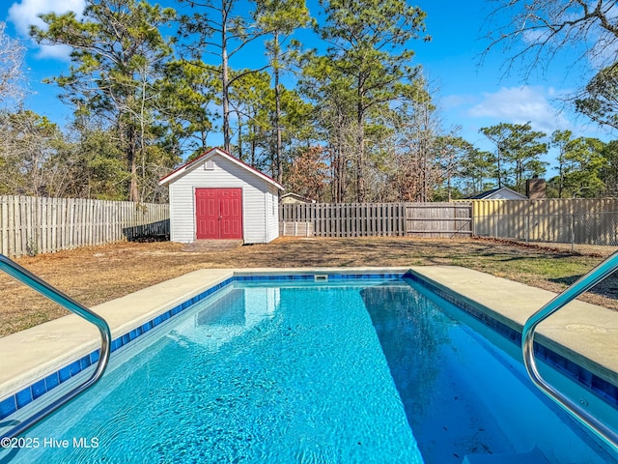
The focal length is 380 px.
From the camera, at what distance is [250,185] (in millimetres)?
14078

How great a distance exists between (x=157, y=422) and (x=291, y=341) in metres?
1.91

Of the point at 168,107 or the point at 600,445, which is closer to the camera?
the point at 600,445

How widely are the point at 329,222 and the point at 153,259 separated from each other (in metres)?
9.29

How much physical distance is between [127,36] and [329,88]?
10651mm

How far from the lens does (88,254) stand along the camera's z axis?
11000 mm

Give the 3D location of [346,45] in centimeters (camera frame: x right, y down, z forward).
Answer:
(197, -984, 2000)

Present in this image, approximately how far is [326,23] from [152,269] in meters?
16.8

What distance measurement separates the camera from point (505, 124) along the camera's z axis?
36.9 meters

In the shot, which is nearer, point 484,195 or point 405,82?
point 405,82

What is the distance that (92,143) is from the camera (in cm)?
1984

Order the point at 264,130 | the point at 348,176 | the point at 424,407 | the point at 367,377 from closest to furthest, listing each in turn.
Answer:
the point at 424,407 → the point at 367,377 → the point at 264,130 → the point at 348,176

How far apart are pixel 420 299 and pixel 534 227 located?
13.7 metres

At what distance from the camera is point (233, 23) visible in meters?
18.4

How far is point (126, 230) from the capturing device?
15258 mm

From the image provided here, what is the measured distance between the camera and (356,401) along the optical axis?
295 cm

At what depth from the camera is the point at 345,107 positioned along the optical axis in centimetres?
2291

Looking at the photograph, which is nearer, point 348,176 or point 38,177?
point 38,177

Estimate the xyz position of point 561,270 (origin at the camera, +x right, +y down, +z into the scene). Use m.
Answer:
(4.71, 0.71, 7.05)

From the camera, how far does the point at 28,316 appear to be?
4422mm

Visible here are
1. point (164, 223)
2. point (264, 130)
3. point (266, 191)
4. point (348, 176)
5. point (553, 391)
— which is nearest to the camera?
point (553, 391)

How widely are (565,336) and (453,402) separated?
1.11 meters

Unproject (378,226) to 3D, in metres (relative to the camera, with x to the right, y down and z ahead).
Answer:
(3.20, -0.25, 17.52)
